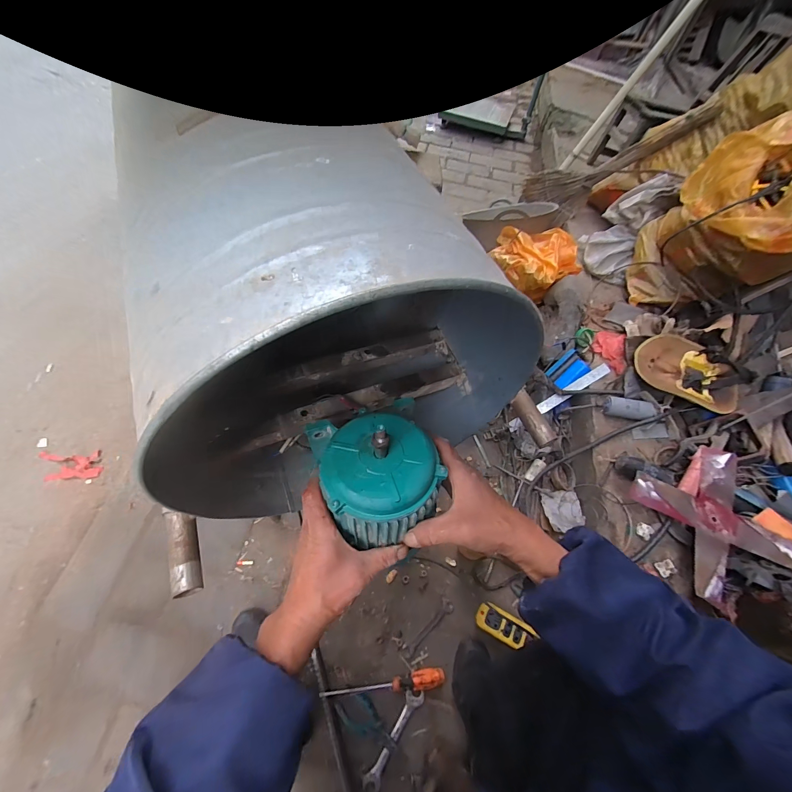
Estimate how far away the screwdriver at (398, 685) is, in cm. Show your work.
Opposite edges: (322, 698), (445, 674)
Physical size across the view ≈ 25.6 cm
Size in the image = √((445 - 322)² + (698 - 674)²) = 125 px
Focal length ≈ 350 px
Distance from the camera = focal length × physical size / size in the image = 350 × 25.6 / 125 = 71.7 cm
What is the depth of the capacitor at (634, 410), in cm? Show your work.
Opposite edges: (602, 404), (659, 413)
Physical size across the view ≈ 14.7 cm
Size in the image = √((659 - 602)² + (413 - 404)²) = 58 px
Distance from the camera = focal length × physical size / size in the image = 350 × 14.7 / 58 = 88.7 cm
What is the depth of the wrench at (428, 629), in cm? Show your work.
Opposite edges: (450, 601), (406, 659)
Physical size across the view ≈ 16.4 cm
Size in the image = √((450 - 406)² + (659 - 601)²) = 73 px
Distance from the camera = focal length × physical size / size in the image = 350 × 16.4 / 73 = 78.6 cm
